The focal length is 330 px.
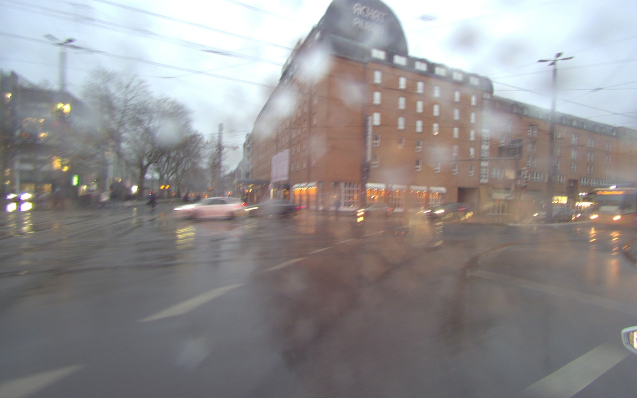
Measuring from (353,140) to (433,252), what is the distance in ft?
116

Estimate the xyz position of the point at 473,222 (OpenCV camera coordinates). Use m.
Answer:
(11.26, 1.50, 24.06)

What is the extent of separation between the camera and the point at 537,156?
62.0 meters

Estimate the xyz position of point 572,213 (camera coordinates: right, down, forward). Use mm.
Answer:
(24582, 1095, 31944)

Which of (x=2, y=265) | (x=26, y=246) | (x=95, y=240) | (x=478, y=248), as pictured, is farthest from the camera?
(x=478, y=248)

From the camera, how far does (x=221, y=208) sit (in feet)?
69.7

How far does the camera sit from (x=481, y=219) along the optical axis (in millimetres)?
24175

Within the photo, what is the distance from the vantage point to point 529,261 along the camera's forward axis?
8.19 meters

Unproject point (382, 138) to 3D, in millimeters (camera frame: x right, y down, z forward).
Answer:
(8492, -8377, 45231)

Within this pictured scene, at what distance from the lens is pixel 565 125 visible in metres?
65.9

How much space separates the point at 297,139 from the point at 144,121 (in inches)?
935

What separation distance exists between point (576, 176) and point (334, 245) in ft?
261

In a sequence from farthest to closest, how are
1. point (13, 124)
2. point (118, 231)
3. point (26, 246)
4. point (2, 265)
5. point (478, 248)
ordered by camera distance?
point (13, 124), point (478, 248), point (118, 231), point (26, 246), point (2, 265)

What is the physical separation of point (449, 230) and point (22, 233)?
78.8 feet

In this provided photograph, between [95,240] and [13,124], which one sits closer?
[95,240]

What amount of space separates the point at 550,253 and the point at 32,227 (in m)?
17.1

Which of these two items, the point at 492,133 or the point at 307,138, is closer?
the point at 307,138

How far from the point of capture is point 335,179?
44.8 metres

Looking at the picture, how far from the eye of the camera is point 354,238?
38.0ft

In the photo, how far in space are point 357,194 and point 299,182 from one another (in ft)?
35.1

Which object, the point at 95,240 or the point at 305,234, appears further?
the point at 305,234

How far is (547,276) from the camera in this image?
6.62 m

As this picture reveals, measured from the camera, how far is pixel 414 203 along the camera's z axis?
50761 mm
